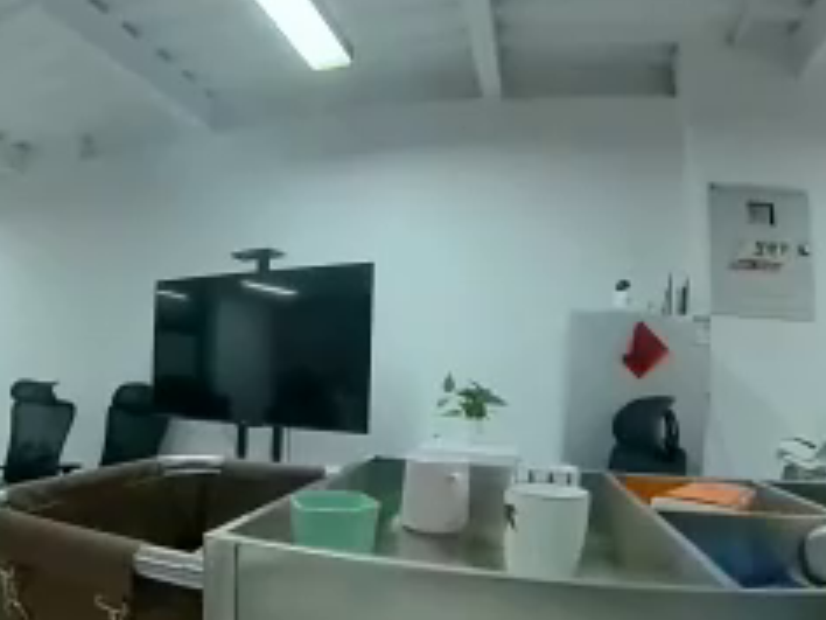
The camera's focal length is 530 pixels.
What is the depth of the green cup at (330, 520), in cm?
41.4
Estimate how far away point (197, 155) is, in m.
3.03
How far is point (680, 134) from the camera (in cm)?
215.2
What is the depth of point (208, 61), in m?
2.56
